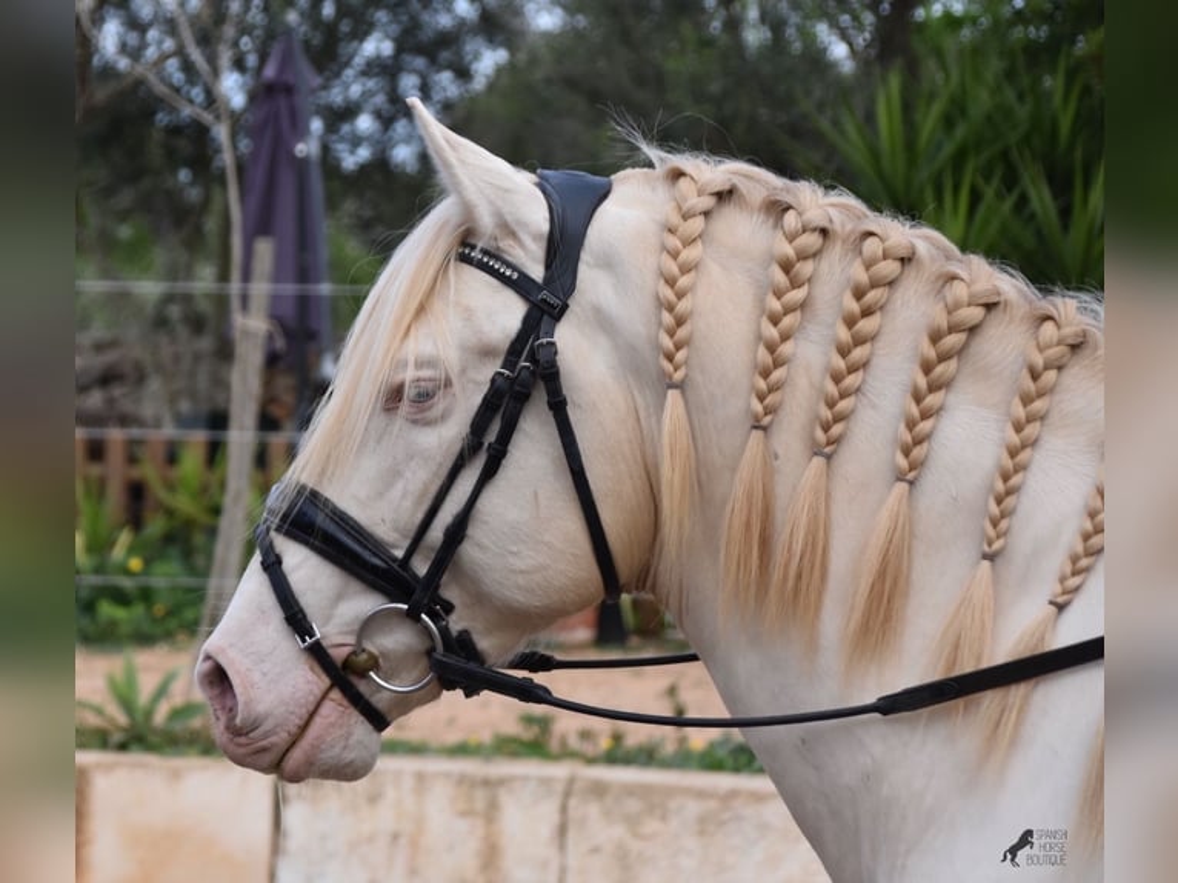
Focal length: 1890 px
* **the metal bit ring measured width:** 0.07 metres
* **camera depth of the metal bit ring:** 1.48 metres
